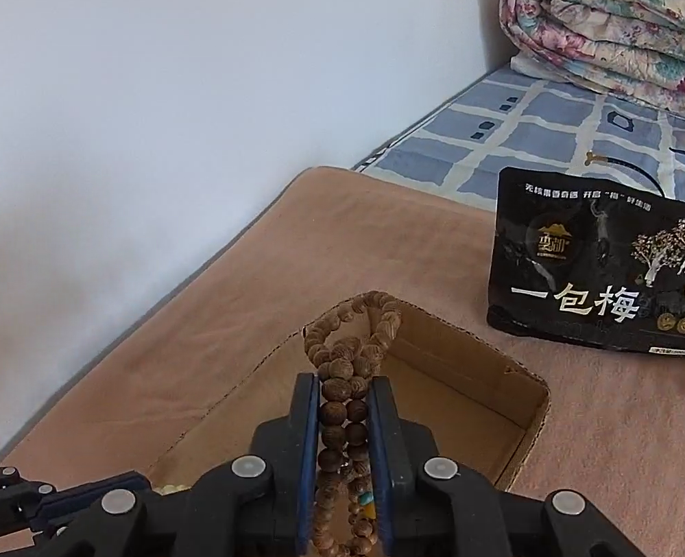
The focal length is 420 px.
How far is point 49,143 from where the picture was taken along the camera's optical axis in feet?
0.967

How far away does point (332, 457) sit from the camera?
11.2 centimetres

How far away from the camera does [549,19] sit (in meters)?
0.724

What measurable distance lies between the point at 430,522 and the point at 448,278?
0.351 m

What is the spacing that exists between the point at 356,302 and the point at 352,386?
178 mm

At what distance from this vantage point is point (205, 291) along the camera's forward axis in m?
0.438

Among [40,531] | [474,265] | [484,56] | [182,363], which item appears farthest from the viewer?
[484,56]

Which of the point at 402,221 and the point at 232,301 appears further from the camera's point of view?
the point at 402,221

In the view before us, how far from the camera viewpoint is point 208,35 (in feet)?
1.237

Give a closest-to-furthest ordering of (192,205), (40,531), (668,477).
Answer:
1. (40,531)
2. (668,477)
3. (192,205)

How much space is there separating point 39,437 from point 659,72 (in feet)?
3.927

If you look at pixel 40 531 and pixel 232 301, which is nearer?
pixel 40 531

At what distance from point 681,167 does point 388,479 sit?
74.8cm

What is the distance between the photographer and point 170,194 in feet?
1.376

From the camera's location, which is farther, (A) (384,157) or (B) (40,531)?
(A) (384,157)

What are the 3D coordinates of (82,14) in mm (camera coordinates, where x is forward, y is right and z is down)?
(266, -229, -233)

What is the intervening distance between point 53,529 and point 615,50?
1076 millimetres

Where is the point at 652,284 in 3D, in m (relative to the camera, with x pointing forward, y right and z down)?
(0.264, 0.241, 0.005)

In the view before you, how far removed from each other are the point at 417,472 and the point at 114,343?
1.416 ft

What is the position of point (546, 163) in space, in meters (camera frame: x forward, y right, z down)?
(0.559, 0.303, -0.170)

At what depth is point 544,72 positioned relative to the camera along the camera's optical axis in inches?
31.93

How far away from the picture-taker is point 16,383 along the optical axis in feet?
1.084

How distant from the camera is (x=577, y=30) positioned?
0.696m
